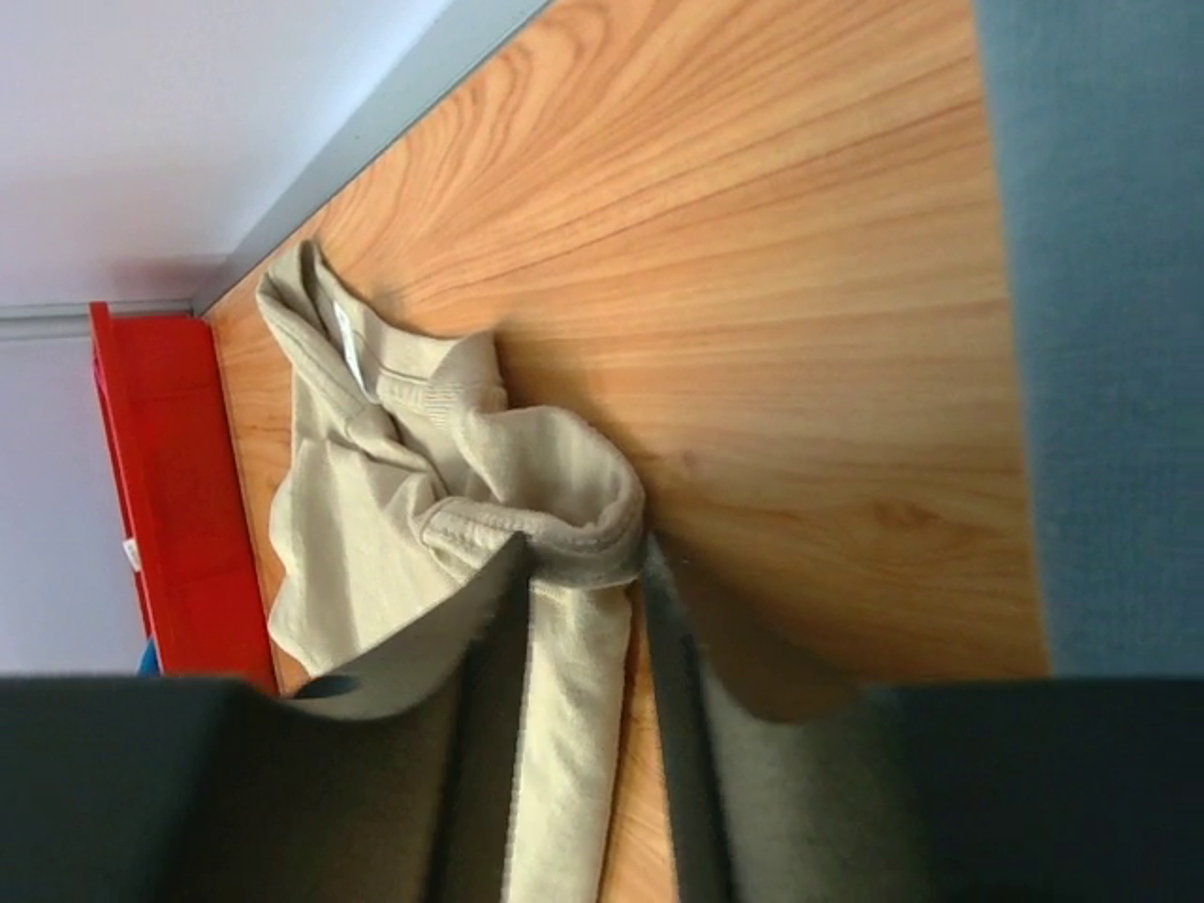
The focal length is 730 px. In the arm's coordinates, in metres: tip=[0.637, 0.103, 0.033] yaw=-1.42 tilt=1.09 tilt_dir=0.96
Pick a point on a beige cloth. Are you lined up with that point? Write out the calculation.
Beige cloth: at (416, 471)
Spot straight below the gripper: (588, 547)
Gap right in the picture ≈ -0.096 m
Gap up in the picture ≈ -0.003 m
Picture right, in the arm's axes = (cos(yaw), sin(yaw)) = (cos(-1.42), sin(-1.42)) = (0.150, -0.989)
Picture up, in the arm's axes = (-sin(yaw), cos(yaw)) = (0.989, 0.150)
Move = gap right × picture right + gap up × picture up = -0.096 × (0.150, -0.989) + (-0.003) × (0.989, 0.150) = (-0.017, 0.094) m
Goal = tip + move = (0.637, 0.103) + (-0.017, 0.094) = (0.620, 0.197) m
Distance to move = √((-0.017)² + 0.094²) = 0.096 m
Lined up (within 0.02 m)? 0.096 ≥ 0.02, so no
